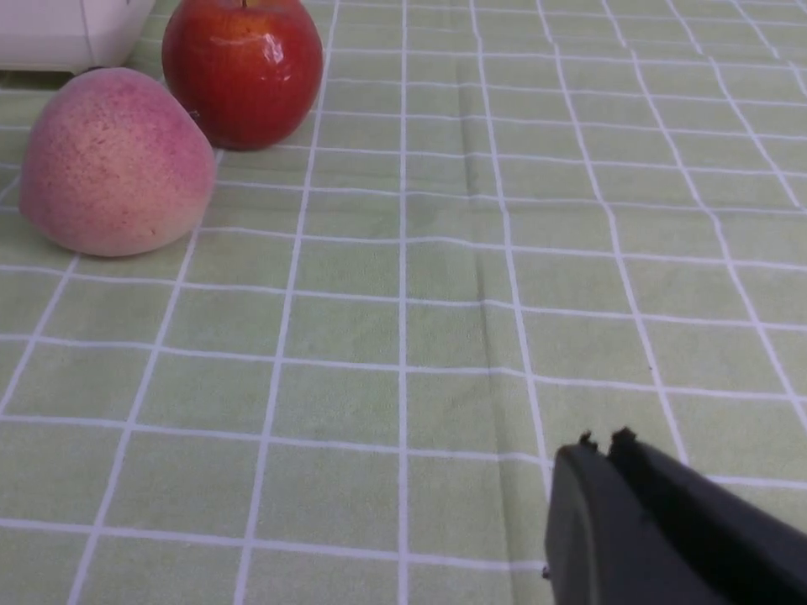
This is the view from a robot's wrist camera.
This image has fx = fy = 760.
**Question:** Edge to edge, how wide is the pink peach? Give it in centimetres. Leave out the unit.
**Answer:** 7.4

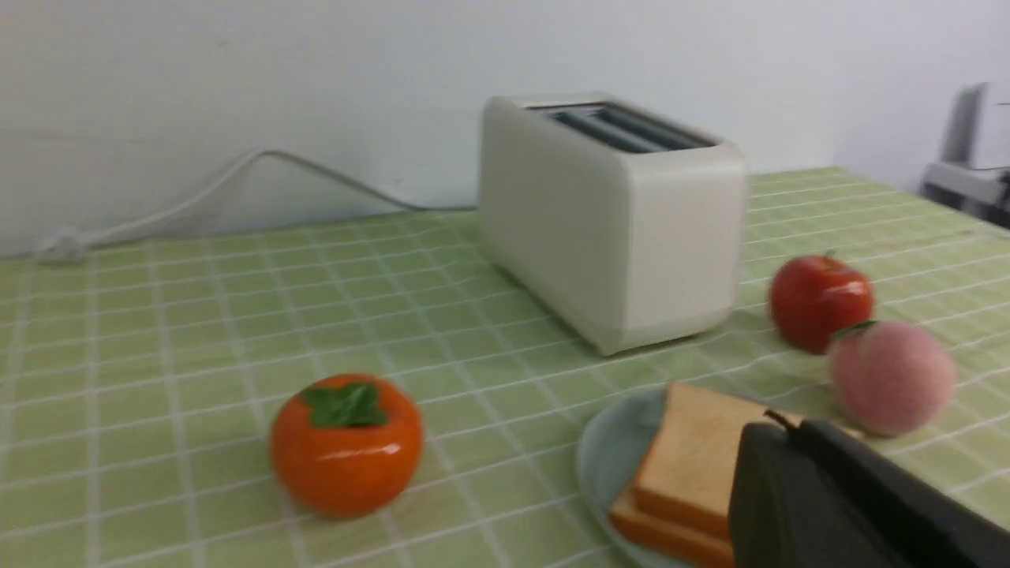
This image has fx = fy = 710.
**Question:** Edge to edge, how wide is the orange persimmon? Give it in centimetres. Leave out the unit.
**Answer:** 7.8

